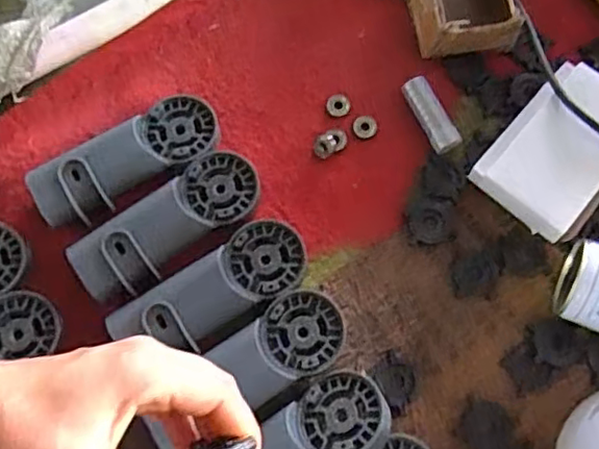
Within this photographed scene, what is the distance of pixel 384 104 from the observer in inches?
22.69

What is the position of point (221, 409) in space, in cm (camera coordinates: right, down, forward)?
(-3.4, 8.2, 28.6)

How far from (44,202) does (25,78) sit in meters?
0.134

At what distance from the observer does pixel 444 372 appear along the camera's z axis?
1.655 ft

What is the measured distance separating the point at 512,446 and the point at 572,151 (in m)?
0.236

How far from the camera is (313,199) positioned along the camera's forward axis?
0.557 meters

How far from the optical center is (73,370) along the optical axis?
28.1 cm

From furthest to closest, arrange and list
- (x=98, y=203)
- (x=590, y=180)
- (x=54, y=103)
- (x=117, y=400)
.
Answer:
1. (x=54, y=103)
2. (x=98, y=203)
3. (x=590, y=180)
4. (x=117, y=400)

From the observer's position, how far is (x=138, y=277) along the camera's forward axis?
1.686ft

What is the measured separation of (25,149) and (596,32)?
555 millimetres

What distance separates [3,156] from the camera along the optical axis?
0.573 m

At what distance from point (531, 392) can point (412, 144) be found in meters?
0.231

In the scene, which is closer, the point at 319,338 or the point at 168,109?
the point at 319,338

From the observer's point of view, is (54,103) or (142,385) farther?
(54,103)

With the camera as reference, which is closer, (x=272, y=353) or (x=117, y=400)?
(x=117, y=400)

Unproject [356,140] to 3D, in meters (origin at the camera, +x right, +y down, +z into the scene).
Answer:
(0.054, -0.079, 0.572)

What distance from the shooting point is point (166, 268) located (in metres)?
0.515

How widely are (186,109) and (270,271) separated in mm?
168

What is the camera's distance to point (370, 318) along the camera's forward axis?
1.723ft

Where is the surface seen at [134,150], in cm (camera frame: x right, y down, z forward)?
(-14.0, -6.4, 54.0)

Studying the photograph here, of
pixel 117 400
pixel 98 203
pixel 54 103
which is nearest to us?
pixel 117 400

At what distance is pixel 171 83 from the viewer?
1.963ft
